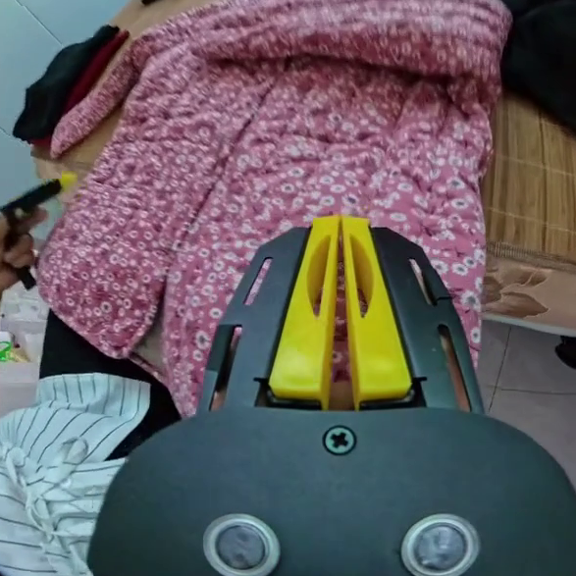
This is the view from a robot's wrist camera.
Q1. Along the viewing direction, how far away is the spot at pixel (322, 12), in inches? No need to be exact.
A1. Close to 9 in.

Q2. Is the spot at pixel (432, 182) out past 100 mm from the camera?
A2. Yes

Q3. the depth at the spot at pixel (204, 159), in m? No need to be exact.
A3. About 0.33 m.

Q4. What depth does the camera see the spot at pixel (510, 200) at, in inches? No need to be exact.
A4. About 8 in.

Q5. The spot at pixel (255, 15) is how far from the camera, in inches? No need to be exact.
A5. Roughly 12 in from the viewpoint.

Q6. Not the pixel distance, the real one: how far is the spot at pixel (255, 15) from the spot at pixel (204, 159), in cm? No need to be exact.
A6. approx 26 cm

